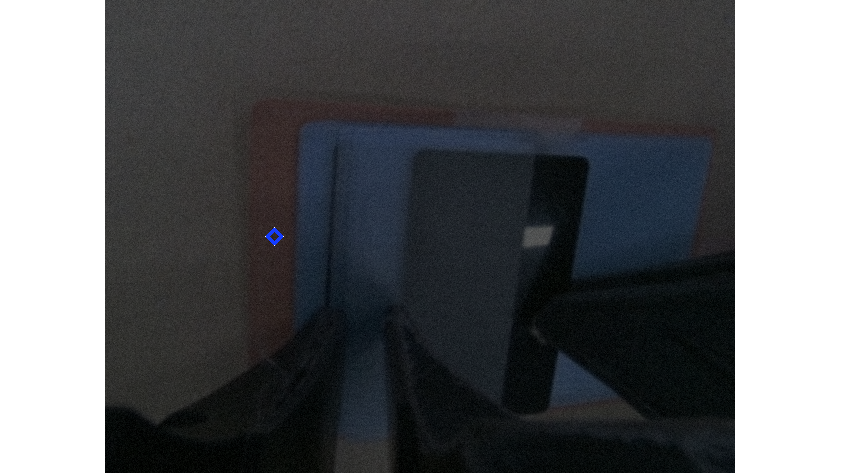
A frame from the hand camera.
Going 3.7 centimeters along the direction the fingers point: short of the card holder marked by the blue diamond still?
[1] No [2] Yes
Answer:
1
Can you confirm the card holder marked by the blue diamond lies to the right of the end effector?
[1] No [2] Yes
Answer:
1
